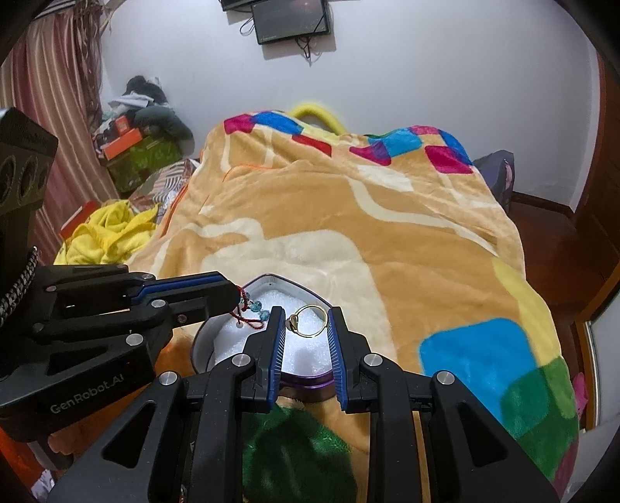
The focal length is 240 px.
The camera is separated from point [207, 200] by 47.0 centimeters.
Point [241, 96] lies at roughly 120.7 centimeters from the camera.
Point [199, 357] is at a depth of 13.6 centimeters.
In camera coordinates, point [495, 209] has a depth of 36.1 centimeters.
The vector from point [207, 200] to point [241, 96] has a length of 115.6 centimeters.
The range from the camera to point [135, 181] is 130.1 centimeters.
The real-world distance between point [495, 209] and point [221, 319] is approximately 51.0 centimeters.
